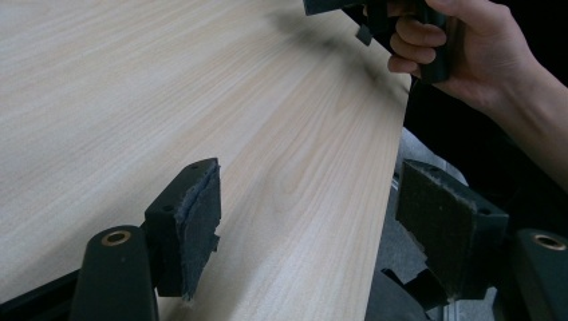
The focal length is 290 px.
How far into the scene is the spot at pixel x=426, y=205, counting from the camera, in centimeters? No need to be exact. 8 cm
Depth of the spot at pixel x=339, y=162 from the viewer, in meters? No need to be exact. 0.21 m
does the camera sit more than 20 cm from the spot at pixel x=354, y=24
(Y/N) Y
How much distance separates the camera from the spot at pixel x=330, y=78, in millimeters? 268 mm
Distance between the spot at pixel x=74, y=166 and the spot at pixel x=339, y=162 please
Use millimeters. 155 mm
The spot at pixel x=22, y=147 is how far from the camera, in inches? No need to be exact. 4 in
